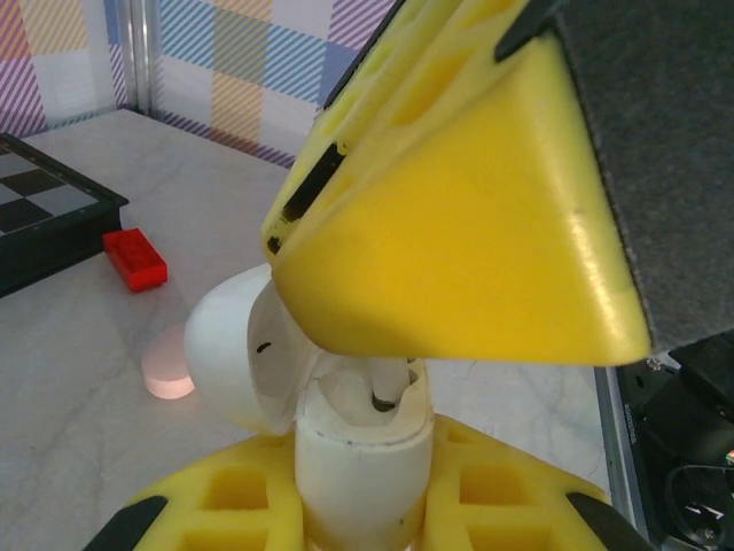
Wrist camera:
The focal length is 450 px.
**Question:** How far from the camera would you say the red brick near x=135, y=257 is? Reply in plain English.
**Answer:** The distance between the lens and the red brick near x=135, y=257 is 38.8 cm.

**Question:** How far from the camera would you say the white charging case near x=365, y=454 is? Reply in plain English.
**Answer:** The distance between the lens and the white charging case near x=365, y=454 is 5.6 cm.

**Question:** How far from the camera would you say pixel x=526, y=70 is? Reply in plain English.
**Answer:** The distance between the lens and pixel x=526, y=70 is 3.5 cm.

